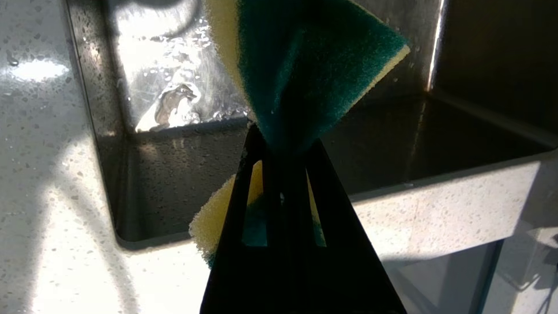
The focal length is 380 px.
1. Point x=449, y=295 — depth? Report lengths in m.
0.665 m
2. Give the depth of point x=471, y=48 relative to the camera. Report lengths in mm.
555 mm
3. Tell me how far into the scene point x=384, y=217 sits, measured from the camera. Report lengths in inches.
15.0 in
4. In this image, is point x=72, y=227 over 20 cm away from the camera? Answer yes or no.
Yes
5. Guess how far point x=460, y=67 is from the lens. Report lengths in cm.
57.3 cm
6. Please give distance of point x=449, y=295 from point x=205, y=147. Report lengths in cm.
49.7 cm
